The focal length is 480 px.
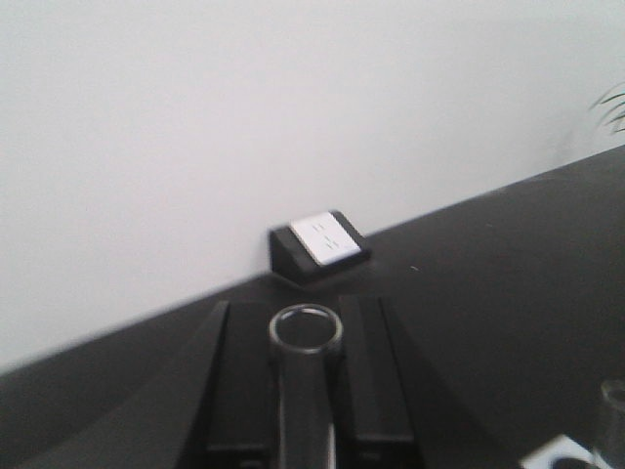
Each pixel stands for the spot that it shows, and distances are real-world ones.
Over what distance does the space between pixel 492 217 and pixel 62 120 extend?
79.7cm

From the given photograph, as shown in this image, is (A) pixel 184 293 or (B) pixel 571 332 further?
(A) pixel 184 293

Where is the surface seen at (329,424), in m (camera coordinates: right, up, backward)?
(0.006, -0.044, -0.101)

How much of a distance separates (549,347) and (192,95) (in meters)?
0.524

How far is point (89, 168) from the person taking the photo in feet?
1.855

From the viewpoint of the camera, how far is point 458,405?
0.273 feet

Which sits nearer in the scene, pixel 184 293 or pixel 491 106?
pixel 184 293

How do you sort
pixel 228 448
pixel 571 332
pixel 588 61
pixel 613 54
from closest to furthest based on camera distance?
pixel 228 448 → pixel 571 332 → pixel 588 61 → pixel 613 54

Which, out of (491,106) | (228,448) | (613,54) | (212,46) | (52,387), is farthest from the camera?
(613,54)

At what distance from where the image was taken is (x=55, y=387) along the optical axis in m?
0.521

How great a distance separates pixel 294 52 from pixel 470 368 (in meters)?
0.487

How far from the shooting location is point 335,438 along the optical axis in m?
0.090

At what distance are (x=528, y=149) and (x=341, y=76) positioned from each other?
2.280ft

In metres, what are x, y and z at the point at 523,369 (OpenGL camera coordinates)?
(0.235, -0.163, -0.514)

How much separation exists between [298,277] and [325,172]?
0.633ft

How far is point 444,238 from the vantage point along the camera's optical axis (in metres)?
0.876

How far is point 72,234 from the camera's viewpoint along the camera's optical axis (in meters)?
0.570

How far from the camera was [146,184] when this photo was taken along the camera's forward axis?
614 mm

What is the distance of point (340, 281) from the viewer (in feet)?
2.388

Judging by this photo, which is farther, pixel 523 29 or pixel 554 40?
pixel 554 40

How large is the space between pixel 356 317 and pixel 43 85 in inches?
20.54

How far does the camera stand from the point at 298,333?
11.1 cm

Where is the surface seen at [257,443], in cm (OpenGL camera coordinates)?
(-0.7, -3.5, -7.5)
